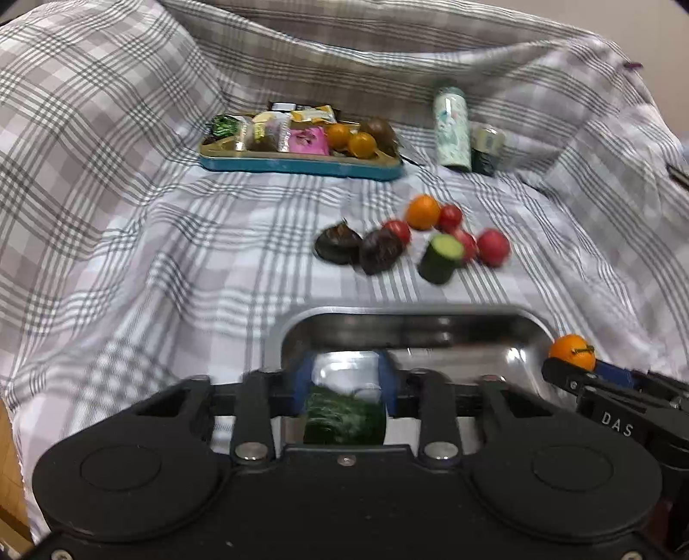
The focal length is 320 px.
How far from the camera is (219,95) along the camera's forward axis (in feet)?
1.626

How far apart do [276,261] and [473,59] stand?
0.527 m

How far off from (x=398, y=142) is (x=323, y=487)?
535 millimetres

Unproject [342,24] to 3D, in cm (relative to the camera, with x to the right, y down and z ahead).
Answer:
(-0.9, -47.7, 45.7)

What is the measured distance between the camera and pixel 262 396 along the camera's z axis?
8.4cm

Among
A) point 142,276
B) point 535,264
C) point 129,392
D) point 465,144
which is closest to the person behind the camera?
point 129,392

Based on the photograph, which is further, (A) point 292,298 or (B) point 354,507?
(A) point 292,298

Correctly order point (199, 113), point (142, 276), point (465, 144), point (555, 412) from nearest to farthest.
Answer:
point (555, 412) → point (142, 276) → point (199, 113) → point (465, 144)

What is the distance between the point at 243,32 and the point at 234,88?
0.118 metres

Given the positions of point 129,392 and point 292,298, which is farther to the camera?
point 292,298

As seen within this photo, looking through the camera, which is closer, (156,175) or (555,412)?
(555,412)

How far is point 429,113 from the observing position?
580 millimetres

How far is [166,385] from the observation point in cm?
15.3

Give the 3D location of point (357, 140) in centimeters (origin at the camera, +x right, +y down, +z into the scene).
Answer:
(1.3, -19.3, 41.3)

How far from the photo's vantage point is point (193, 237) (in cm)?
28.9

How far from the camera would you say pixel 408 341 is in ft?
0.850

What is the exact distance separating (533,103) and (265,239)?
578 millimetres

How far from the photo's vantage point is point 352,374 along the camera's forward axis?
23.9 centimetres

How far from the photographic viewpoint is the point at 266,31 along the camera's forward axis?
0.422 metres

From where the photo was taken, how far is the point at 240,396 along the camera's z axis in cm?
8.3

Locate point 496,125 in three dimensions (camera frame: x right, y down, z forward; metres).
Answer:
(0.305, -0.319, 0.553)

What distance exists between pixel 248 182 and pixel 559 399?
43.5 cm

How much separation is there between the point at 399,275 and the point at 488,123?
47.4 centimetres
